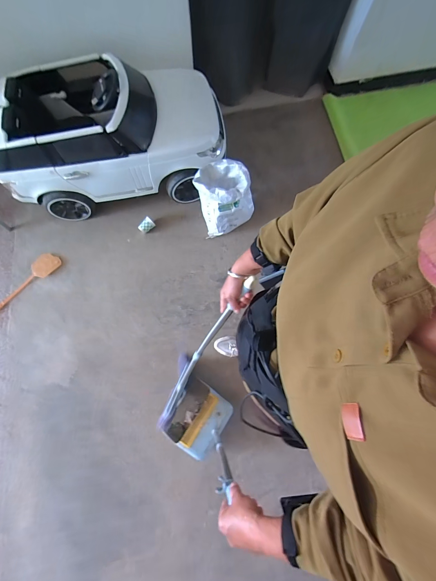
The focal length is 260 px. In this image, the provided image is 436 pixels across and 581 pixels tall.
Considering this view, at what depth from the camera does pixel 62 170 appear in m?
1.141

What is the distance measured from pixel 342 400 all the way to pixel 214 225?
4.220 feet

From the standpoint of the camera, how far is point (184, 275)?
4.898ft

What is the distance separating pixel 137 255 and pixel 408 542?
148.6cm

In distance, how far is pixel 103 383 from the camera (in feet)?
4.335

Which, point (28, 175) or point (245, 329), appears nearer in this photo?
point (245, 329)

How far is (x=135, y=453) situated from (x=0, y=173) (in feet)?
4.883

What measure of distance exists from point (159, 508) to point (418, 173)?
5.087 ft

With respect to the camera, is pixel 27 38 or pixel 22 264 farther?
pixel 22 264

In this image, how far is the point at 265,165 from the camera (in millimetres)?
1636

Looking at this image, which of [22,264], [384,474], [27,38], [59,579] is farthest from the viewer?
[22,264]

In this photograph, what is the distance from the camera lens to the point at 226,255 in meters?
1.515

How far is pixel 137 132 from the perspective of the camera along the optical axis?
3.789 feet

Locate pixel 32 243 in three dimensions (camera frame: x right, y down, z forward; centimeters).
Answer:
(-111.0, -28.4, 142.8)

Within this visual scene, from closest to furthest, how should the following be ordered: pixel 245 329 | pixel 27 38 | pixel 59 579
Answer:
1. pixel 245 329
2. pixel 27 38
3. pixel 59 579

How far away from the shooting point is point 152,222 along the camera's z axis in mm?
1492

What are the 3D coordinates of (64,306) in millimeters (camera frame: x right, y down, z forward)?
(-867, 82, 1380)

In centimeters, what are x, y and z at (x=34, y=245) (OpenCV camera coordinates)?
(-109.6, -27.2, 143.0)

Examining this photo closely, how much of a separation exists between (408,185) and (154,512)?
1554 millimetres

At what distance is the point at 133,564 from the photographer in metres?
1.153

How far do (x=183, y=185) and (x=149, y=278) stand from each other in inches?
22.26

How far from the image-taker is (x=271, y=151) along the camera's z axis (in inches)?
64.99
